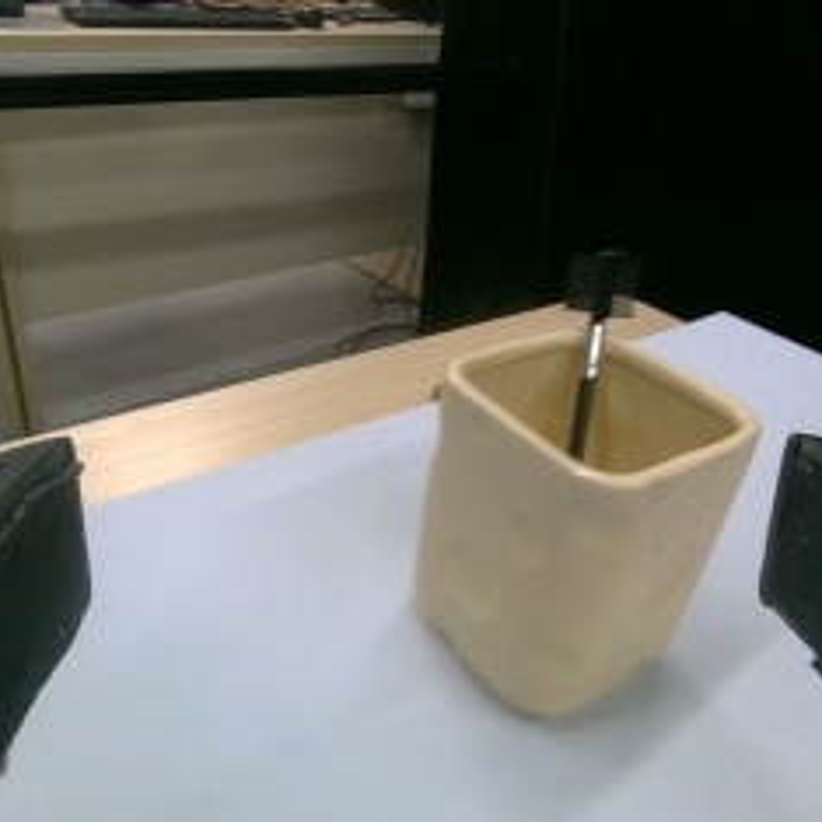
Query: Could you tell me the width of the cup? Roughly is fine. Write numbers in words.
Result: Ninety-eight millimetres.
Query: The cup is how far from the camera? Roughly is fine. Write numbers in words.
Result: Two hundred twenty millimetres.
